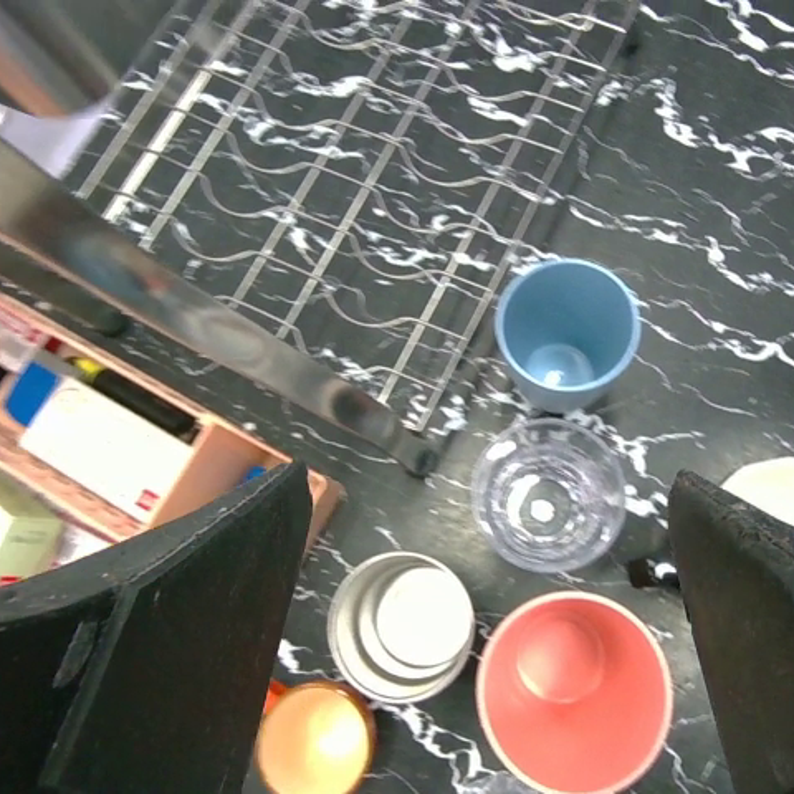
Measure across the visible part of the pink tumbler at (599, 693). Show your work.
True span ≈ 8.7 cm
Edge pixels: (477, 693), (672, 693)
Apparent span = 672 − 477 = 195 px
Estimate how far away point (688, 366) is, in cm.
45.7
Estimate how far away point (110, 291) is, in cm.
19.8
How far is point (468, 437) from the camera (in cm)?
45.2
